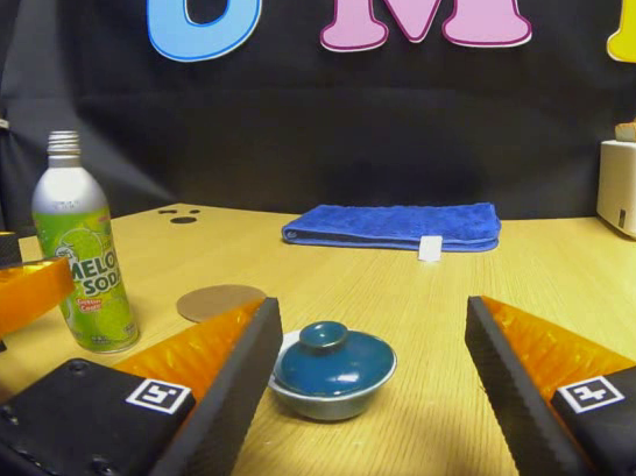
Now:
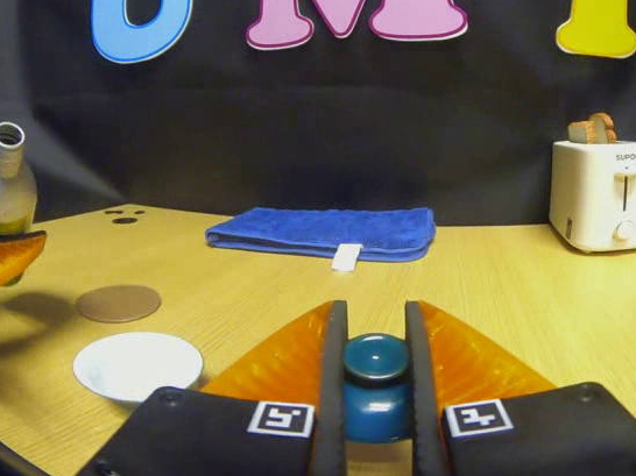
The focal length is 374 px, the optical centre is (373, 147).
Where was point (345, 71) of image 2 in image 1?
[415, 74]
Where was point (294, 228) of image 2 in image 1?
[369, 224]
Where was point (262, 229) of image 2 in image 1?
[339, 225]
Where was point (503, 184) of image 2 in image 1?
[555, 181]
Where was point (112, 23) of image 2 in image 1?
[171, 21]
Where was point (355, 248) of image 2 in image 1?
[437, 240]
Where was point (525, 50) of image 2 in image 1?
[579, 57]
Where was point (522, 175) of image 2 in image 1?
[572, 172]
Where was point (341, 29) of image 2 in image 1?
[416, 34]
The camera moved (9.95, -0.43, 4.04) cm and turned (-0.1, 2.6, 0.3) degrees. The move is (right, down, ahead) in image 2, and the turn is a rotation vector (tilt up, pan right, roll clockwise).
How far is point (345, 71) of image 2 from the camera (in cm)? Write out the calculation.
In image 1: (415, 74)
Lens distortion: too large to triangulate
Estimated depth: about 65.1 cm
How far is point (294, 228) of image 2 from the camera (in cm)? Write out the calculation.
In image 1: (369, 224)
Lens distortion: too large to triangulate
Estimated depth: about 60.6 cm
